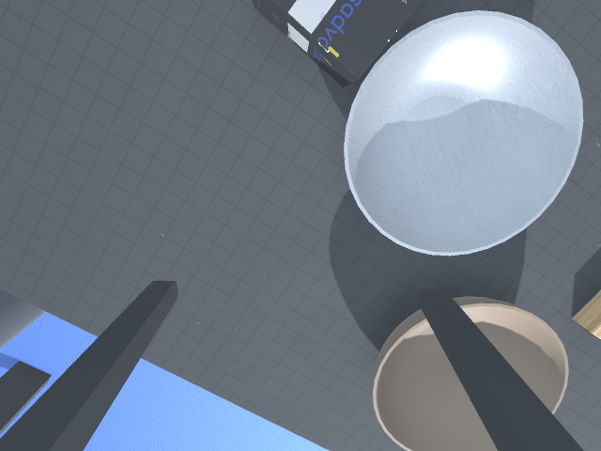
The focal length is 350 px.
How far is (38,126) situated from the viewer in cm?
31.5

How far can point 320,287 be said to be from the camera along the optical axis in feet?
1.203

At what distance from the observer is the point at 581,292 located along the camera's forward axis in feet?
1.224

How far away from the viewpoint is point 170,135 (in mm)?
319

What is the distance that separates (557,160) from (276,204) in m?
0.239

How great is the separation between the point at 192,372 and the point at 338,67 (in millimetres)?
346

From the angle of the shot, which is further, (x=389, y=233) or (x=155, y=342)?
(x=155, y=342)

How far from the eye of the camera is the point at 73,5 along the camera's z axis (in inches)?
11.28

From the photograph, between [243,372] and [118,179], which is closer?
[118,179]

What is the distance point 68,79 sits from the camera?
0.995 feet

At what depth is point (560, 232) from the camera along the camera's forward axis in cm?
35.2

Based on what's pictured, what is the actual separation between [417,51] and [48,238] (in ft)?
1.227

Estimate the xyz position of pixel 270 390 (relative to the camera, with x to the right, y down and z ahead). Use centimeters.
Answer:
(-3.4, 18.9, 40.6)

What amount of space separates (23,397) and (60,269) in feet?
4.639

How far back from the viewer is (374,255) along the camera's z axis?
0.357 meters

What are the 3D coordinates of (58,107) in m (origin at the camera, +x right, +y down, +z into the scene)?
(-0.212, -0.103, 0.310)

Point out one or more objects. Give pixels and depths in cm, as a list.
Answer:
- bowl [463, 132]: 31.8 cm

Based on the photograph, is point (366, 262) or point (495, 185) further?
point (366, 262)
